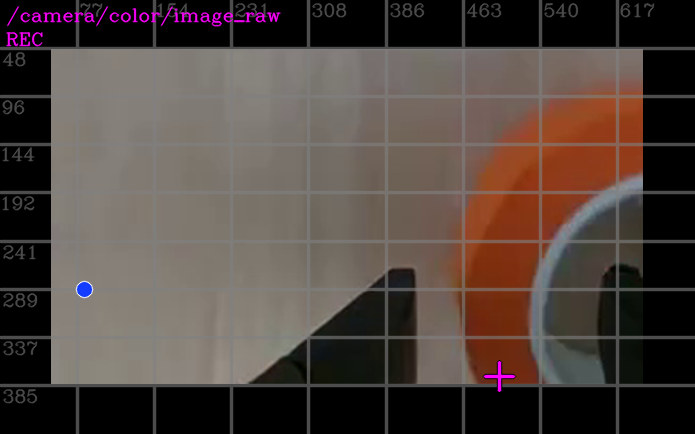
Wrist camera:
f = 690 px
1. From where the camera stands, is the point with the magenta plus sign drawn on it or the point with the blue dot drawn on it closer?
the point with the magenta plus sign drawn on it
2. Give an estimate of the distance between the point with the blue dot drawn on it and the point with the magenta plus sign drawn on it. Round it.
0.07 meters
